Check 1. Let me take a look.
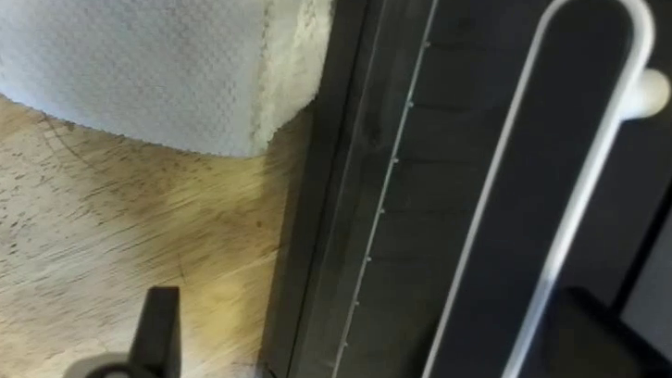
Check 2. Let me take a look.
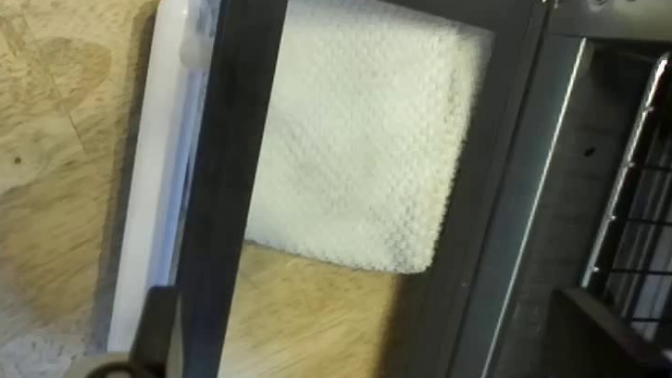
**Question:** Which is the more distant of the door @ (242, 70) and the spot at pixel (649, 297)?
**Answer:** The spot at pixel (649, 297)

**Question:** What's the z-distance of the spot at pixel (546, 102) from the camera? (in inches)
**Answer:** ~13.6 in

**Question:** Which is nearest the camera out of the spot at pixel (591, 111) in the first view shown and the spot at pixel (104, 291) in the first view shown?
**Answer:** The spot at pixel (591, 111) in the first view shown

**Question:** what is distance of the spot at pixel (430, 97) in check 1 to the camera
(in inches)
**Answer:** ~10.7 in

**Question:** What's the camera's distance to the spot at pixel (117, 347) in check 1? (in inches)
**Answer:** ~15.3 in

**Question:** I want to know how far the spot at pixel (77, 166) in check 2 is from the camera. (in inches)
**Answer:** ~11.0 in

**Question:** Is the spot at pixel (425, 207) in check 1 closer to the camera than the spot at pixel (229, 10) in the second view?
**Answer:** No

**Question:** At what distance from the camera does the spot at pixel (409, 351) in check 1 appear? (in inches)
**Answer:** ~11.7 in

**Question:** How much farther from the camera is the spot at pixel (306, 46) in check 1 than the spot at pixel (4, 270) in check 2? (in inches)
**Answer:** 2.2 in

